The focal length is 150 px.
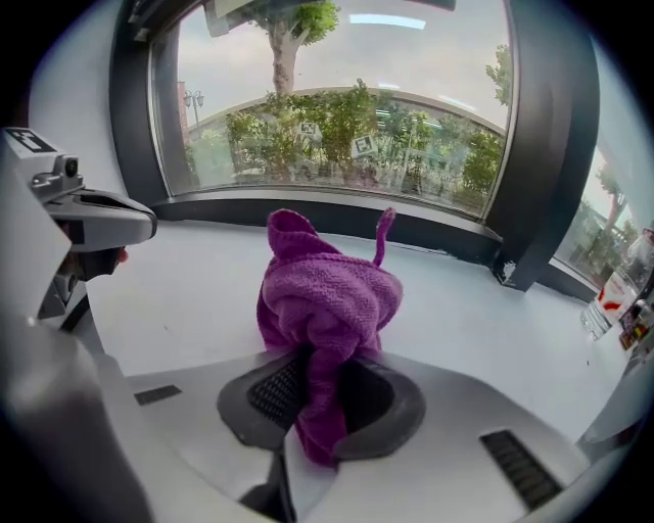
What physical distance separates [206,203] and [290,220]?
1.010 feet

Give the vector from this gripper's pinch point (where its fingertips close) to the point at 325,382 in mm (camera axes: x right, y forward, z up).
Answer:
(6, -25, -19)

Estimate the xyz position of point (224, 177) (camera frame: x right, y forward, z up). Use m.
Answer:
(-0.261, 0.322, 0.225)

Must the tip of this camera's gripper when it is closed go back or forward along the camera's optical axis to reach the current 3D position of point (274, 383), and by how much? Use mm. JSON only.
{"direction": "back", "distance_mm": 49}

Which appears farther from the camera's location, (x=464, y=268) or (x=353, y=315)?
(x=464, y=268)

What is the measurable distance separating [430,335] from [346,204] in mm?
189

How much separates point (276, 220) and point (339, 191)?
0.711 feet

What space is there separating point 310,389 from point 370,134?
342mm

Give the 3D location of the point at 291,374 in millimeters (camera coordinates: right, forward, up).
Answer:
(-19, 73, -60)

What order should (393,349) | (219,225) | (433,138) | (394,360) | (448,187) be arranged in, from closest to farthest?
(394,360) < (393,349) < (433,138) < (448,187) < (219,225)

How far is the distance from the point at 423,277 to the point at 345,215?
13.7 centimetres

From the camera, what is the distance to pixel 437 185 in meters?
0.229

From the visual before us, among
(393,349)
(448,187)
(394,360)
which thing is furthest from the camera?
(448,187)

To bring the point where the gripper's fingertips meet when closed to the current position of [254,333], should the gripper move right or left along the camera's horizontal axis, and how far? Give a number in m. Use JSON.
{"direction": "left", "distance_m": 0.058}

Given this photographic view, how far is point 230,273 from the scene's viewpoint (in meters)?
0.182

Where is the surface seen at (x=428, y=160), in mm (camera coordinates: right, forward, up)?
(179, 210, 182)

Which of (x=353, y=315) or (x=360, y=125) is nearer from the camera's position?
(x=353, y=315)

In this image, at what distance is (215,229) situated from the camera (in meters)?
0.270

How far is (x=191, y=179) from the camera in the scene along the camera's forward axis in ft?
1.125

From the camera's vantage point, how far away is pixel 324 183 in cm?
28.4

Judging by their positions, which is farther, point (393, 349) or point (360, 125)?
point (360, 125)

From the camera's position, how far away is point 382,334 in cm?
12.7

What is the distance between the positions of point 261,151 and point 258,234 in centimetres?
19.2

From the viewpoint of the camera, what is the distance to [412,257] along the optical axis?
206mm

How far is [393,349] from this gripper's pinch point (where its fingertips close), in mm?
68

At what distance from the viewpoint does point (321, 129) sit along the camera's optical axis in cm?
22.6

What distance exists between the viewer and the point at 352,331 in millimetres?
78
